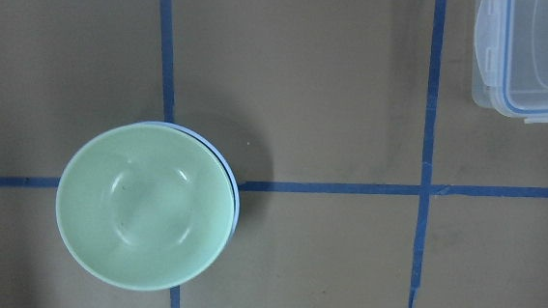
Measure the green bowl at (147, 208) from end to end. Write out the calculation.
Real size: about 14.2 cm
Edge pixels: (84, 267), (205, 146)
Size in the image = sqrt((205 - 84)^2 + (267 - 146)^2) = 171 px
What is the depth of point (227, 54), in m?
0.410
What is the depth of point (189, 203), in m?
0.429
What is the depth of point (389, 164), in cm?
43.3
